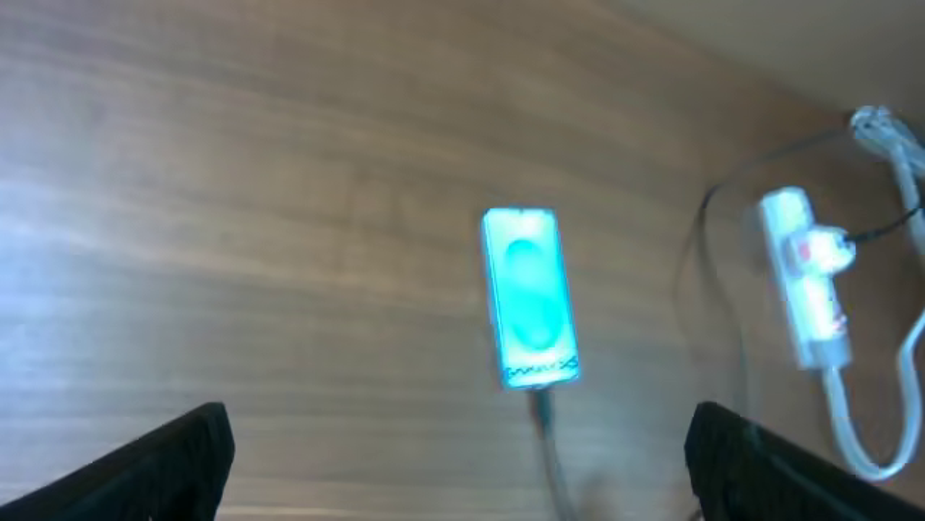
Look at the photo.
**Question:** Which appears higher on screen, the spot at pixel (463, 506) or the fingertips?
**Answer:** the fingertips

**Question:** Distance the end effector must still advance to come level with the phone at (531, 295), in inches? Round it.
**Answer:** 10

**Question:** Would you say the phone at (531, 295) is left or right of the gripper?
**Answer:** right

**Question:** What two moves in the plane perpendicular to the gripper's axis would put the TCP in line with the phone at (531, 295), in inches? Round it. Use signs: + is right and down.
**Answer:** [2, 5]

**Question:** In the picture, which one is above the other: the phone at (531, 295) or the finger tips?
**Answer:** the phone at (531, 295)

